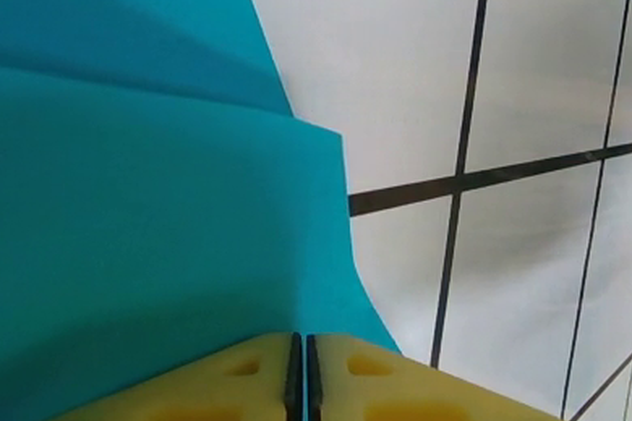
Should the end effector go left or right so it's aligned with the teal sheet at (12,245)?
left

